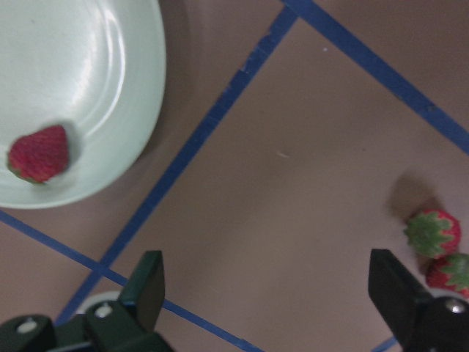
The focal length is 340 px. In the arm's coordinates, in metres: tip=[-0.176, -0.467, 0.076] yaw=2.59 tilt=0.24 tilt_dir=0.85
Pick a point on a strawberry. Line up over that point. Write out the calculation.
Strawberry: pixel (38, 155)
Going straight down, the gripper lands at: (264, 183)
Error right in the image ≈ -0.131 m
Error up in the image ≈ 0.031 m
Image right, in the arm's axes = (cos(yaw), sin(yaw)) = (cos(2.59), sin(2.59)) = (-0.852, 0.524)
Image up, in the arm's axes = (-sin(yaw), cos(yaw)) = (-0.524, -0.852)
Move = error right × image right + error up × image up = -0.131 × (-0.852, 0.524) + 0.031 × (-0.524, -0.852) = (0.095, -0.095) m
Target = tip + move = (-0.176, -0.467) + (0.095, -0.095) = (-0.081, -0.562) m
Distance to move = √(0.095² + (-0.095)²) = 0.134 m
Lined up before moving (within 0.02 m)? 0.134 ≥ 0.02, so no
